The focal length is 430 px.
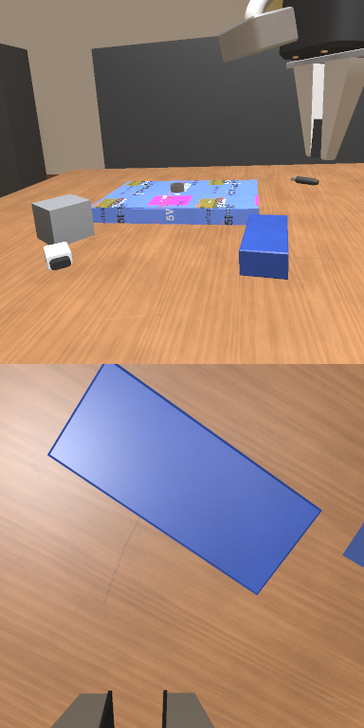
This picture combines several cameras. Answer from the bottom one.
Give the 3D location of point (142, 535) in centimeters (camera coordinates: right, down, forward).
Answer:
(-1.7, -0.4, 17.7)

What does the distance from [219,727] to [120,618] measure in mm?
69

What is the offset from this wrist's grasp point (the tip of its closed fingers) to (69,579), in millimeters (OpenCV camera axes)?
(-38, -22, 83)

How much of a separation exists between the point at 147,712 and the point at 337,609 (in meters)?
0.096

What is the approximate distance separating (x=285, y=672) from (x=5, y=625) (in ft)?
0.409

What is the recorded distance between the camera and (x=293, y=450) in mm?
172

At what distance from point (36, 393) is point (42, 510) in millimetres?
46

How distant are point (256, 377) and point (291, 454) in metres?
0.033

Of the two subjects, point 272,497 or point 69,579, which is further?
point 69,579

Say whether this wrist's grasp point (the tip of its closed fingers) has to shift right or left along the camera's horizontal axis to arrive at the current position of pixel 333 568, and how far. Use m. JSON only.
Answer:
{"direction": "right", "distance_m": 0.074}

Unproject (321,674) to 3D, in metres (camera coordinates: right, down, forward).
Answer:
(0.062, 0.057, 0.194)

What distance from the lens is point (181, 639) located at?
18.7cm

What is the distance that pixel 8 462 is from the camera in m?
0.168

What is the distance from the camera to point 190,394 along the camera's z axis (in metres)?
0.165

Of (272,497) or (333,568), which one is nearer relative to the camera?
(272,497)

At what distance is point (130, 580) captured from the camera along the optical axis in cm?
18.1

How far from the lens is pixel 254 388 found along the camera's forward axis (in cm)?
16.6

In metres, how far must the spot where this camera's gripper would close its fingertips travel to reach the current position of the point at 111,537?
0.092

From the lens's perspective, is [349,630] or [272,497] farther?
[349,630]

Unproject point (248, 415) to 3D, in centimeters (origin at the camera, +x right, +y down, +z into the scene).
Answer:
(2.6, -5.1, 16.8)

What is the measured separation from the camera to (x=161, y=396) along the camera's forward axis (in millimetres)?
143

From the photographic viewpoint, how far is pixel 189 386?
0.165 meters

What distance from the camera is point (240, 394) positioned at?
166 mm

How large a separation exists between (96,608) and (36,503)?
0.051 m
